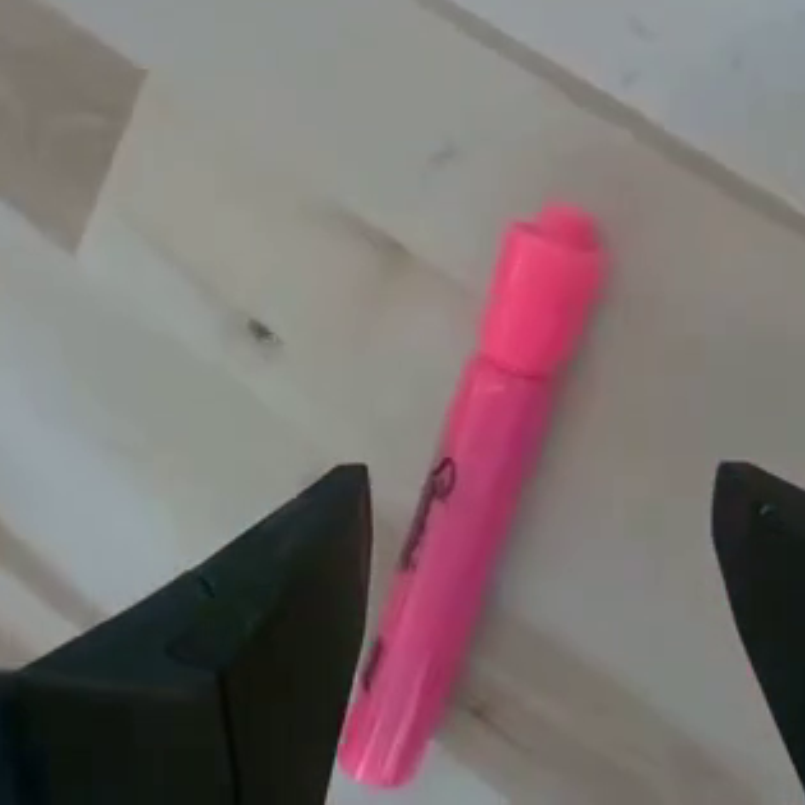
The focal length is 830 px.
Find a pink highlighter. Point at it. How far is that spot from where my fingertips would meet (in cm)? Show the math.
Where the fingertips would meet: at (545, 489), depth: about 10.9 cm
Pink highlighter: at (466, 512), depth: about 15.2 cm
Forward = object depth - fingertip depth = 15.2 - 10.9 = 4.3 cm
Right of the fingertips: about -1.0 cm
Down from the fingertips: about 1.1 cm
Distance = sqrt(forward^2 + right^2 + down^2) = sqrt(4.3^2 + (-1.0)^2 + 1.1^2) = 4.5 cm
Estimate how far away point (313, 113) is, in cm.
16.5
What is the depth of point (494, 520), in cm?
15.3
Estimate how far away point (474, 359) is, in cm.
14.9
